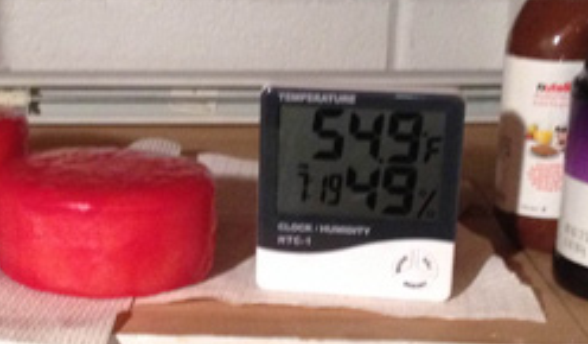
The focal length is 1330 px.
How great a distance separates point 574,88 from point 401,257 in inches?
5.0

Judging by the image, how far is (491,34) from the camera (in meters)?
1.20

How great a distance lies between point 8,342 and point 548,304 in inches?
11.5

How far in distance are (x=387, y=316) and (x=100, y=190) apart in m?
0.17

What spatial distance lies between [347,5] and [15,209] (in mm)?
528

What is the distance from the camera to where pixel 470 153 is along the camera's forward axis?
1067 millimetres

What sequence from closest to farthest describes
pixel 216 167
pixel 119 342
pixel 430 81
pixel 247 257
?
pixel 119 342
pixel 247 257
pixel 216 167
pixel 430 81

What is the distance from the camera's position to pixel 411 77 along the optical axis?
1130 mm

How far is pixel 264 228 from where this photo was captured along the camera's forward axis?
73 cm

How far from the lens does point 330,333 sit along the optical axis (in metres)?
0.68

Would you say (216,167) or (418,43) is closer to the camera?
(216,167)

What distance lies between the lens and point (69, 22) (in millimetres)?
1154

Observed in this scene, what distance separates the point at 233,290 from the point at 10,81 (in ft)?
1.40

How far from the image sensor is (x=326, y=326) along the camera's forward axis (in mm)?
694

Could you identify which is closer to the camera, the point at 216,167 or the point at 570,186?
the point at 570,186

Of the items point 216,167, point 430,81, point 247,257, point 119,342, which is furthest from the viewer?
point 430,81

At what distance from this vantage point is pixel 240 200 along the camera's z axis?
2.96 feet

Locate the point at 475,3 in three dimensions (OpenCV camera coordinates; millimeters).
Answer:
(155, -144, 1185)

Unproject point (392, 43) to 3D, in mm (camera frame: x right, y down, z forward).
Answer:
(85, -111, 1187)

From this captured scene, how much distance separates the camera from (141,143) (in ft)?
3.19

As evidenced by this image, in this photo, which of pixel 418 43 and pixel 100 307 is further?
pixel 418 43

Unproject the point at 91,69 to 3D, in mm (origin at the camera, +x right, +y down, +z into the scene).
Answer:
(-173, -88, 1137)

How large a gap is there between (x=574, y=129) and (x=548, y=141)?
8 cm
